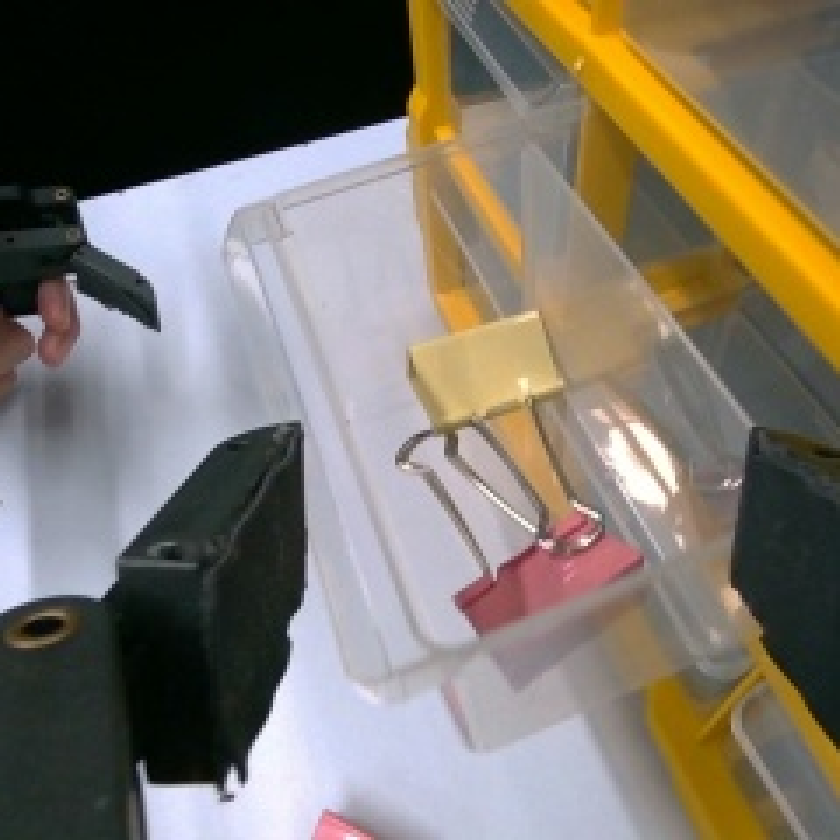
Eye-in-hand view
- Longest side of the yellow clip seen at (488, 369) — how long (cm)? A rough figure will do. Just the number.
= 4
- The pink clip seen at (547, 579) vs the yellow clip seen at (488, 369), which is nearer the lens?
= pink clip
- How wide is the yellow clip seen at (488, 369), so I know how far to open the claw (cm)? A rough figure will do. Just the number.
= 3
